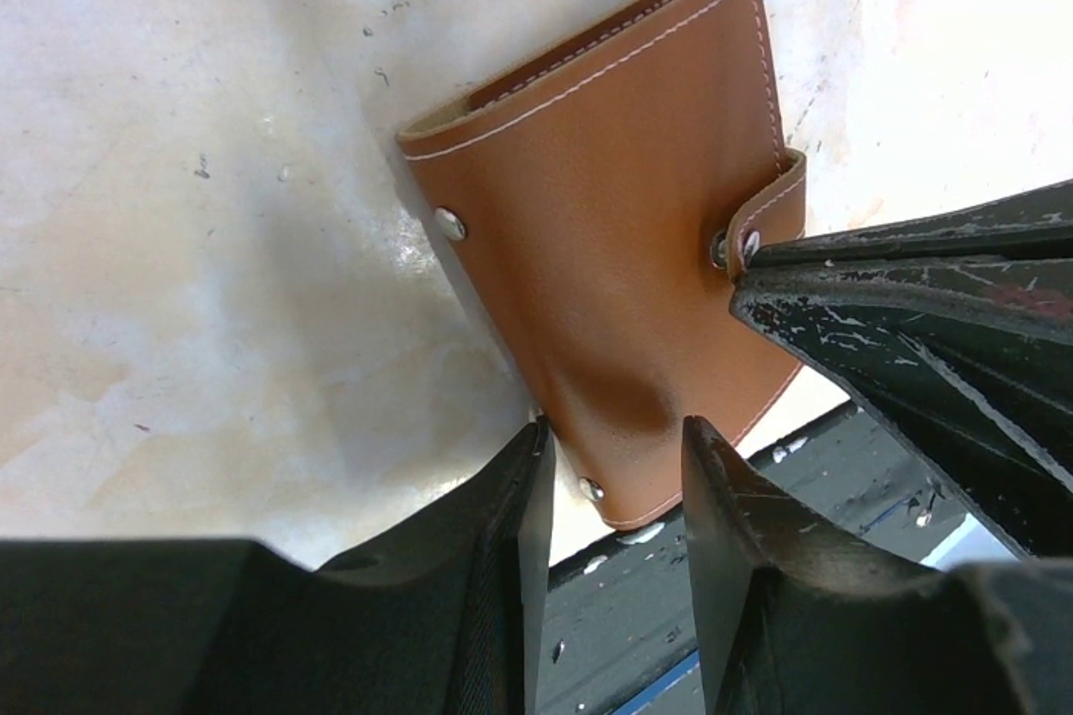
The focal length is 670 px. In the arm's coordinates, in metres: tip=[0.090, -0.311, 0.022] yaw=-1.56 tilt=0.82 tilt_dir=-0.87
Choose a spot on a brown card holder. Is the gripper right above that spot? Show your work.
Brown card holder: at (606, 160)
Spot straight below the gripper: (614, 432)
Gap right in the image: about -0.004 m
Gap up in the image: about 0.060 m
Image right, in the arm's axes = (cos(yaw), sin(yaw)) = (cos(-1.56), sin(-1.56)) = (0.011, -1.000)
Image up, in the arm's axes = (-sin(yaw), cos(yaw)) = (1.000, 0.011)
Move = gap right * image right + gap up * image up = -0.004 * (0.011, -1.000) + 0.060 * (1.000, 0.011) = (0.060, 0.005) m
Goal = tip + move = (0.090, -0.311) + (0.060, 0.005) = (0.150, -0.306) m
Length of the move = sqrt(0.060^2 + 0.005^2) = 0.060 m
Lined up (within 0.02 m)? 0.060 >= 0.02, so no
